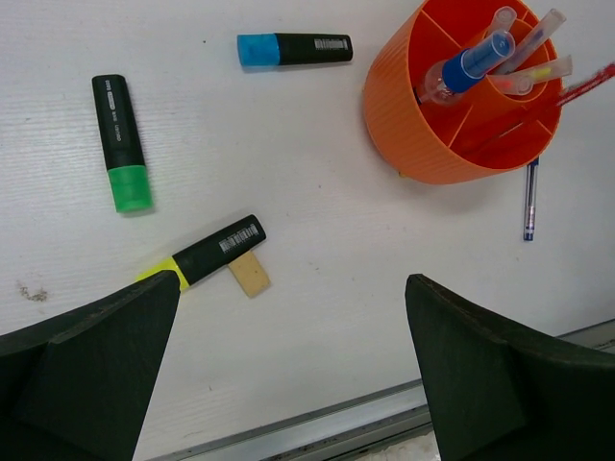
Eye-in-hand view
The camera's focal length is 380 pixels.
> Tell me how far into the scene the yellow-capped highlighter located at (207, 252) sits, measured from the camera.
29.1 cm
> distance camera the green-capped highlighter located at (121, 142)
27.7 cm
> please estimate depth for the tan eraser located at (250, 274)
30.4 cm
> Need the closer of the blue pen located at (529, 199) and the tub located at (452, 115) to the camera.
the tub
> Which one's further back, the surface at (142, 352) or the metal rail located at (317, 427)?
the metal rail located at (317, 427)
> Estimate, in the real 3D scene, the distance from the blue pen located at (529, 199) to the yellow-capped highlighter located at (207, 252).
34.5 cm
